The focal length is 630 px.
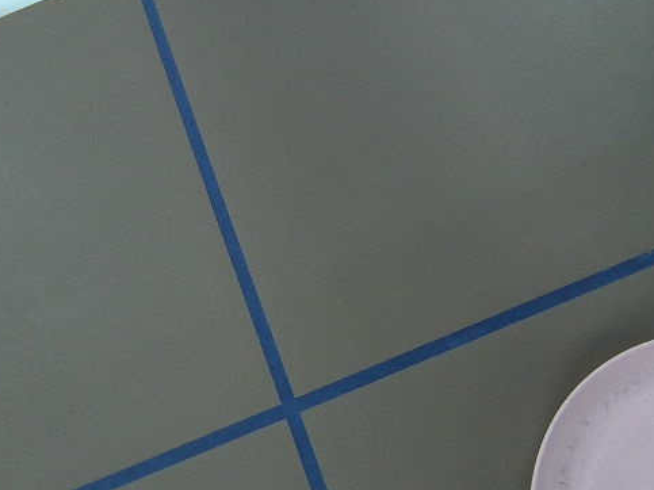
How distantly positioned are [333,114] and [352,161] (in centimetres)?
4.3

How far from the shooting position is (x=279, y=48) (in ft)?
1.67

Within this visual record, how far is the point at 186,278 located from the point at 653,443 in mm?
337

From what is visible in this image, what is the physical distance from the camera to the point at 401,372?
431mm

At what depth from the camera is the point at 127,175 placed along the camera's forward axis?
49.8 cm

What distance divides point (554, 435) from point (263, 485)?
0.631ft

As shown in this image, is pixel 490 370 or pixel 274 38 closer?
pixel 490 370

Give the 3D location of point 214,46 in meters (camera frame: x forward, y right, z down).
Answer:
(0.518, -0.092, -0.163)

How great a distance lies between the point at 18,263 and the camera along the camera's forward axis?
0.49 metres

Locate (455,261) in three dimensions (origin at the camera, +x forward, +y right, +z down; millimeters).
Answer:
(445, 92, 12)

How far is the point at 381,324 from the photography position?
442 millimetres

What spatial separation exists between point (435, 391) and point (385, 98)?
0.22 meters

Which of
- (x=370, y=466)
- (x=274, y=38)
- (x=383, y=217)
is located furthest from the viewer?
(x=274, y=38)

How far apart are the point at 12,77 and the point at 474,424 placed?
0.46 metres

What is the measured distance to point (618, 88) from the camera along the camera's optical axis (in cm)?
46.1

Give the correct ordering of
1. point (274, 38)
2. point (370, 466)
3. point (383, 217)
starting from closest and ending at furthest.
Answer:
point (370, 466) < point (383, 217) < point (274, 38)

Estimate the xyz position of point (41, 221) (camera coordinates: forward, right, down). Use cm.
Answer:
(49.8, -22.2, -1.9)

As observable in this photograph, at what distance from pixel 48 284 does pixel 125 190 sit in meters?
0.09

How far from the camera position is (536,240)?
44.1cm

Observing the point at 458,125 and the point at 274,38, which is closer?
the point at 458,125

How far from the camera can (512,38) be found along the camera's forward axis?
484 mm

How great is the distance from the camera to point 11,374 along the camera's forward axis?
1.540 ft
